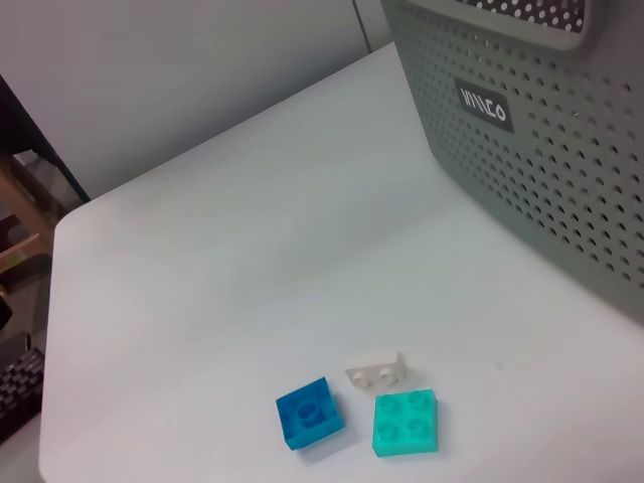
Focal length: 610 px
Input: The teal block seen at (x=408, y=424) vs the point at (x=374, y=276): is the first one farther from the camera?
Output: no
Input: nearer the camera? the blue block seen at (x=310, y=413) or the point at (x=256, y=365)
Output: the blue block seen at (x=310, y=413)
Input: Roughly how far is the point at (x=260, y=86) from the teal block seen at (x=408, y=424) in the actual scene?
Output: 0.539 m
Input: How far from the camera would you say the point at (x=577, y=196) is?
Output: 0.293 m
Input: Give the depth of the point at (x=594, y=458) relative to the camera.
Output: 0.271 m
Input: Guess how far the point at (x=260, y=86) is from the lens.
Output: 0.748 m
